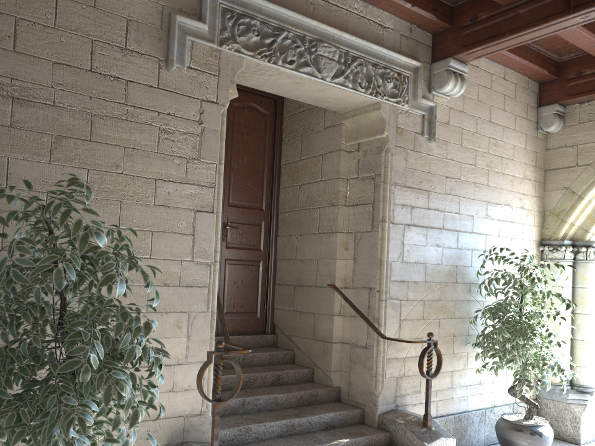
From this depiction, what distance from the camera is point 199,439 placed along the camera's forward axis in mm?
2885

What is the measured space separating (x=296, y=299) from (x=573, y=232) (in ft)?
8.49

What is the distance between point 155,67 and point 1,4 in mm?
717

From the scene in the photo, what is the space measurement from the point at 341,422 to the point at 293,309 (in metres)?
1.05

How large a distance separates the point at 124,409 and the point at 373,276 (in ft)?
7.63

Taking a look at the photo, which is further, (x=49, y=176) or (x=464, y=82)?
(x=464, y=82)

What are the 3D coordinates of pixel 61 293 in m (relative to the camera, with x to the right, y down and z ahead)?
(-0.85, 0.25, 1.95)

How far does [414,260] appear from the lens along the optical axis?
398 centimetres

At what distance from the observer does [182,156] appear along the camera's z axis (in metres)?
2.91

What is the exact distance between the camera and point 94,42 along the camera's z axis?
105 inches

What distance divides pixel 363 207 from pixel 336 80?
93 centimetres

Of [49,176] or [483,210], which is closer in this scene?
[49,176]

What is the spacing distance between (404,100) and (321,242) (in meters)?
1.19

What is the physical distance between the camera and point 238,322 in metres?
4.44

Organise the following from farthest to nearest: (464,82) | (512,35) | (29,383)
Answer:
(464,82)
(512,35)
(29,383)

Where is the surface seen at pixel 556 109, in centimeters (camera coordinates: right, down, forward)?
(227, -99, 491)

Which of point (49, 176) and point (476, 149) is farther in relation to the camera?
point (476, 149)

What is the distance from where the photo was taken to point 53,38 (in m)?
2.56

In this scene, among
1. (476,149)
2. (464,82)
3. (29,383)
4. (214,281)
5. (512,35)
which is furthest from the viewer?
(476,149)

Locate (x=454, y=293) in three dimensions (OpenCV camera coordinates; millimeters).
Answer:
(1215, 543, 4241)

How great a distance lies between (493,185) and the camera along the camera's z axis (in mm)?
4606

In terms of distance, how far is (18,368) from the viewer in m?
1.75

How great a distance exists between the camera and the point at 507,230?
470 centimetres
